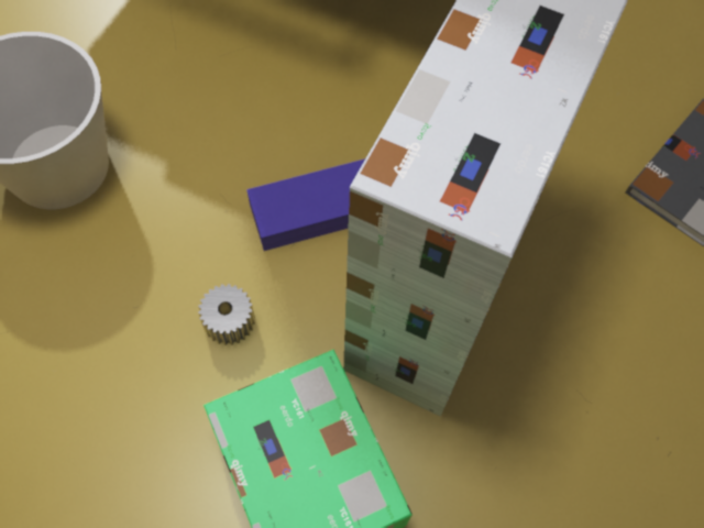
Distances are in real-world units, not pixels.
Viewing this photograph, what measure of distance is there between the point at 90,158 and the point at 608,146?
1.092 feet

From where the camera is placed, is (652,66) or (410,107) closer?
(410,107)

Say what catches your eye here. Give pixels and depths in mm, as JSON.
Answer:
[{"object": "gear", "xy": [227, 315], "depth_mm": 468}, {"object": "box", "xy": [306, 452], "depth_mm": 414}, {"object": "cup", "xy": [45, 117], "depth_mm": 533}]

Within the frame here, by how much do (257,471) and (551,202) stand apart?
255 millimetres

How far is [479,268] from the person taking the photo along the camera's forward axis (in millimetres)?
296

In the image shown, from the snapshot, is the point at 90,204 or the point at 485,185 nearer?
the point at 485,185

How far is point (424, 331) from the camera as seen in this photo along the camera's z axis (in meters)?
0.370

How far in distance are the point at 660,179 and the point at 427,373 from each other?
22.3cm

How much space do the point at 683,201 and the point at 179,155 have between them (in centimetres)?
32.5

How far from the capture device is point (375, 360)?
1.423ft

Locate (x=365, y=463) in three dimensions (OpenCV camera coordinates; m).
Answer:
(0.007, 0.101, 0.412)

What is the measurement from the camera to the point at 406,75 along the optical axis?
56.9 centimetres

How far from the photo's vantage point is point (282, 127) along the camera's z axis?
1.799 feet

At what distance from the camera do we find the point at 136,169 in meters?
0.532

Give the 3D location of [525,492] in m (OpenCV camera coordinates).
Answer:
(0.095, 0.125, 0.448)

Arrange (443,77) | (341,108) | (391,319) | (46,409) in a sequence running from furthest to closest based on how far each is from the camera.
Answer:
(341,108), (46,409), (391,319), (443,77)

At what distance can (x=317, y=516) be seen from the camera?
401mm

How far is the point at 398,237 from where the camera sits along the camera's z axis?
0.304 meters
